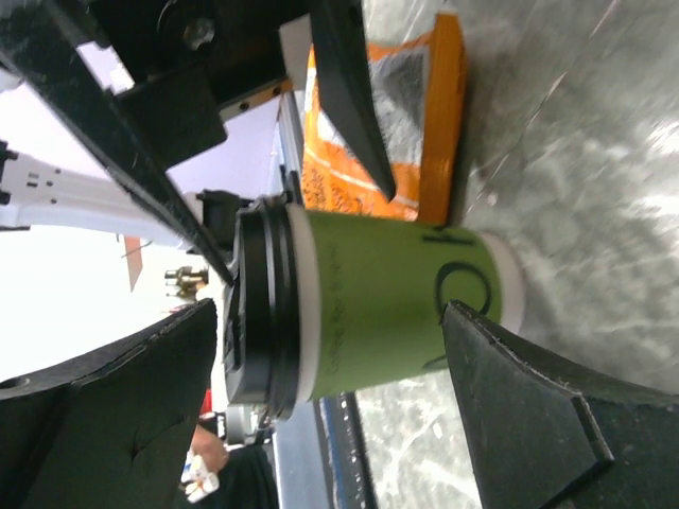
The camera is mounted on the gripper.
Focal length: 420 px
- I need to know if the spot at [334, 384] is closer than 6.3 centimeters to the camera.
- no
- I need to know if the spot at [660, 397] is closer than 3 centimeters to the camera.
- no
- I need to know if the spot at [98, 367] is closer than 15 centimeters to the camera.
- yes
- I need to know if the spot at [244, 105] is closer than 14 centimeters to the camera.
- no
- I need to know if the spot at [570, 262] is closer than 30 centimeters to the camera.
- yes
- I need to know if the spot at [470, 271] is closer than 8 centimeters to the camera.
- no
